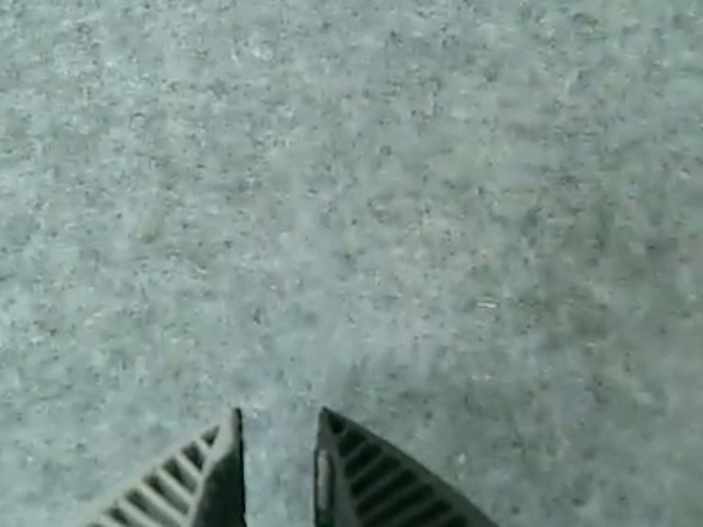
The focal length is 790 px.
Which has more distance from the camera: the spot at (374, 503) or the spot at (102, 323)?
the spot at (102, 323)

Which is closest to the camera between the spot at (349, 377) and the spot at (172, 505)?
the spot at (172, 505)

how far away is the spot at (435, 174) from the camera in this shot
around 7.1 in

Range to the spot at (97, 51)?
around 7.7 in

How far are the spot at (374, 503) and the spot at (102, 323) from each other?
around 3.6 in

